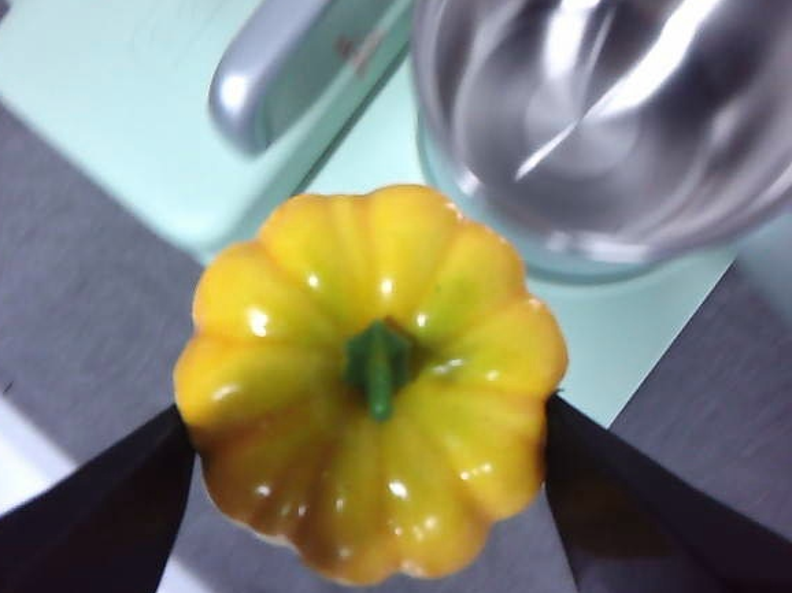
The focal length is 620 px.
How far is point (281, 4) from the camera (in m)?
0.25
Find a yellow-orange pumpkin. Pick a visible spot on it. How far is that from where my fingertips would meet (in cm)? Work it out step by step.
Where the fingertips would meet: pixel (369, 417), depth ≈ 12.3 cm
Yellow-orange pumpkin: pixel (370, 374), depth ≈ 9.9 cm
Ahead = object depth - fingertip depth = 9.9 - 12.3 = -2.4 cm
Right of the fingertips ≈ 0.0 cm
Down from the fingertips ≈ -1.3 cm
Straight-line distance = sqrt(ahead^2 + right^2 + down^2) = sqrt((-2.4)^2 + 0.0^2 + (-1.3)^2) = 2.7 cm
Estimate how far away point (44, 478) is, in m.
0.37
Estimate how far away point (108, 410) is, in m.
0.37
